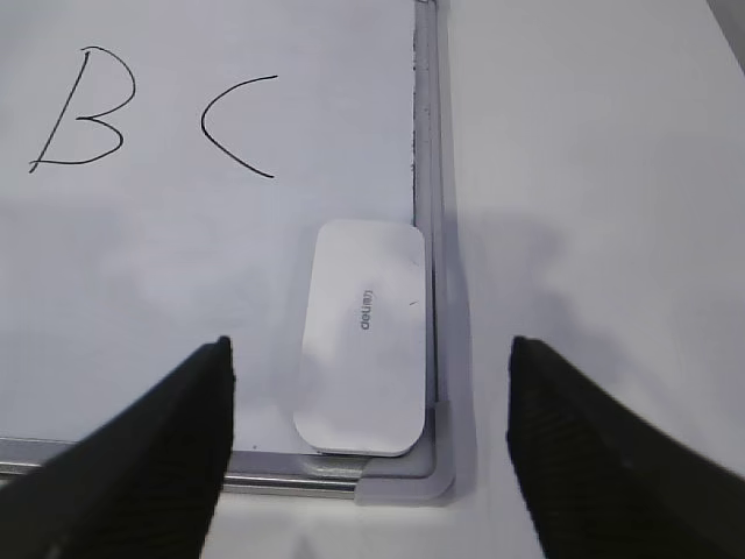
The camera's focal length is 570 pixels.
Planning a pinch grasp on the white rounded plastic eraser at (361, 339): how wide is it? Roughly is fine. 6 cm
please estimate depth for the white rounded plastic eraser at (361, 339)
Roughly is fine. 29 cm
